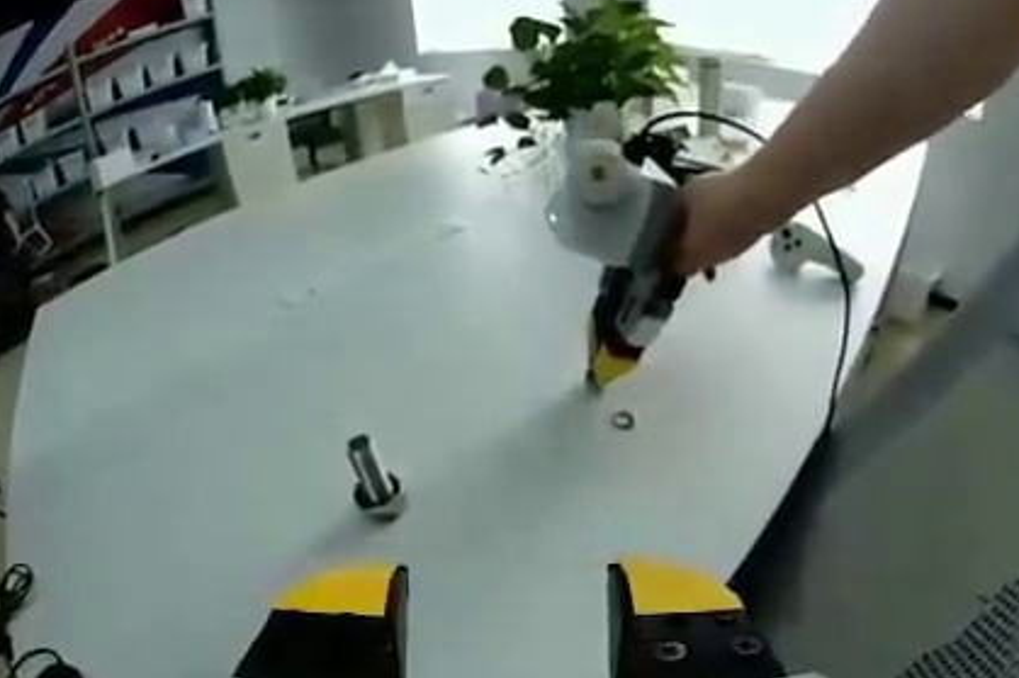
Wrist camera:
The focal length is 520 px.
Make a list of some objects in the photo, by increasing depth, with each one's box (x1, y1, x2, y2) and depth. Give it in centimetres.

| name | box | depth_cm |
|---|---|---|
| metal cylinder | [348, 435, 394, 505] | 33.1 |
| white game controller | [769, 221, 863, 284] | 56.8 |
| metal cylinder | [696, 56, 722, 139] | 106.8 |
| green potted plant | [233, 68, 287, 114] | 278.0 |

